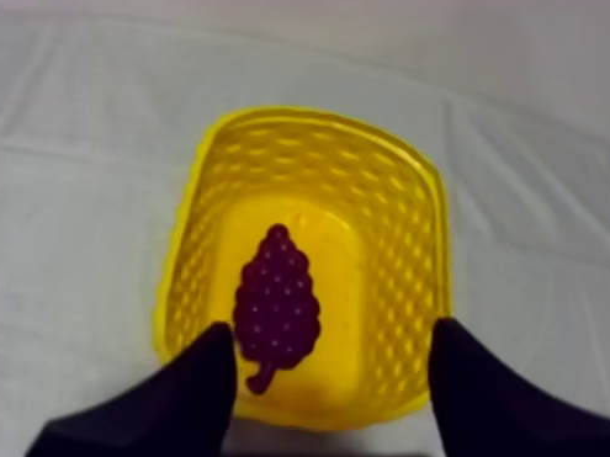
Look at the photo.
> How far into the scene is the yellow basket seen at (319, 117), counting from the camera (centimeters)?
35.0 cm.
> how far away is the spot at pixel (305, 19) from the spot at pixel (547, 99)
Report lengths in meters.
0.325 m.
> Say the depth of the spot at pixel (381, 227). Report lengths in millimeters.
403 mm.
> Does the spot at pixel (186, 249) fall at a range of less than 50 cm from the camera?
Yes.
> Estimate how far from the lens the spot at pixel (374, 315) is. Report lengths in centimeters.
38.1 cm.
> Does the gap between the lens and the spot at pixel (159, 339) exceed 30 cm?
No.
